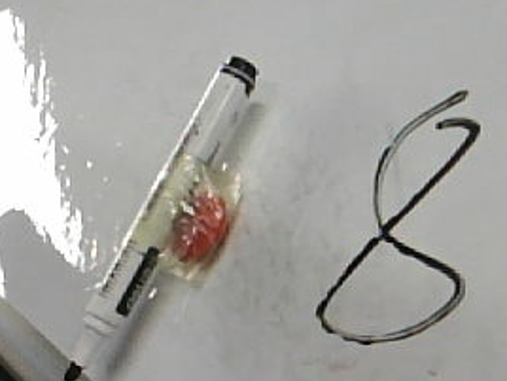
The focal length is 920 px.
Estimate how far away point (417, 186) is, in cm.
29.9
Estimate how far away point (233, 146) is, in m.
0.375
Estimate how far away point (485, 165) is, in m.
0.284
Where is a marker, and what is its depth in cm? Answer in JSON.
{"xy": [178, 224], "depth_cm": 35.3}
